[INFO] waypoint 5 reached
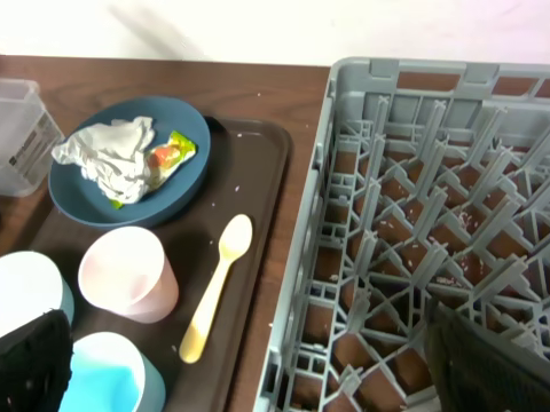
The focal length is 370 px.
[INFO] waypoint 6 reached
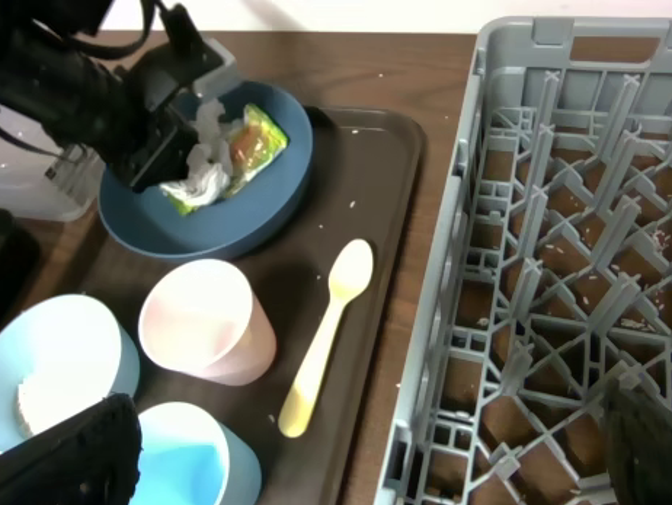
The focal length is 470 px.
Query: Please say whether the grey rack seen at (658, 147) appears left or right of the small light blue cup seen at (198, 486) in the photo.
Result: right
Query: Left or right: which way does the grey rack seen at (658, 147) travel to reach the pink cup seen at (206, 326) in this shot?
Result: left
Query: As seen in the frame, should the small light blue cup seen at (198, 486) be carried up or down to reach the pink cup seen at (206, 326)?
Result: up
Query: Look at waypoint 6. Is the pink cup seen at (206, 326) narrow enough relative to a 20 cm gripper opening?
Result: yep
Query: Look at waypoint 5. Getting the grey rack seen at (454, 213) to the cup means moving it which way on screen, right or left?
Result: left
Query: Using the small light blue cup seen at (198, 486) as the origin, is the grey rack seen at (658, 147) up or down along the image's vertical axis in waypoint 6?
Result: up
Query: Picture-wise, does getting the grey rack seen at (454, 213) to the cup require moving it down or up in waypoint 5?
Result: down
